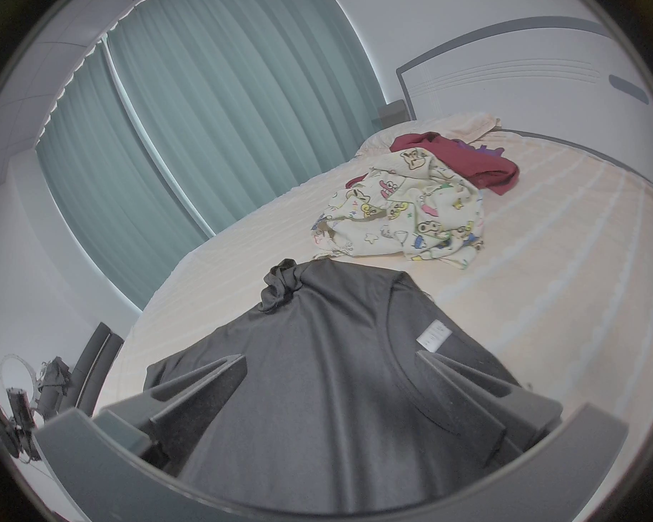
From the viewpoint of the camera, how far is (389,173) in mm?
331

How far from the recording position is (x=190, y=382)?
52mm

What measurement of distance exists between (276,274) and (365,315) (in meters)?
0.18

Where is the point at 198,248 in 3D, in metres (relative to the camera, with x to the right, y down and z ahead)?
(-0.927, -0.096, 1.182)

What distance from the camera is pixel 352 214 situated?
0.35 metres

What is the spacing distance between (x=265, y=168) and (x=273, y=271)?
4.144 feet

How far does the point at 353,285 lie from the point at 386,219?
0.16 m

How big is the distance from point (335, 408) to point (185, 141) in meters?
1.74

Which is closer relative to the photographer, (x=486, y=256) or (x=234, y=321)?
(x=486, y=256)

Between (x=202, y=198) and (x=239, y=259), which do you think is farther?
(x=202, y=198)

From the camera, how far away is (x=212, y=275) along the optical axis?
1.977ft

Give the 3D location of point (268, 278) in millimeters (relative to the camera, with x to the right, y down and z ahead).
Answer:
(-105, 31, 330)

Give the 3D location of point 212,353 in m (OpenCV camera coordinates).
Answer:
(-0.204, 0.165, 0.276)

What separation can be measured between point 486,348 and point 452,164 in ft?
1.04

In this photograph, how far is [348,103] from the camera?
119.1 centimetres

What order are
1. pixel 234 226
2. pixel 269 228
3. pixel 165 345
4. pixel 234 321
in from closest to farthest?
pixel 234 321 < pixel 165 345 < pixel 269 228 < pixel 234 226

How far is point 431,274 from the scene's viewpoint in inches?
8.81

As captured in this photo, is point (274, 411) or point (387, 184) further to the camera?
point (387, 184)

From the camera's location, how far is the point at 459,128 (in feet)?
1.71

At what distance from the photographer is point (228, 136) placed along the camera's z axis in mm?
1102

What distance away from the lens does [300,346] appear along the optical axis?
222 mm

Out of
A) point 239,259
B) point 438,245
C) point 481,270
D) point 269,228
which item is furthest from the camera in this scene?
point 269,228

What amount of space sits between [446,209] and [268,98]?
4.817 ft
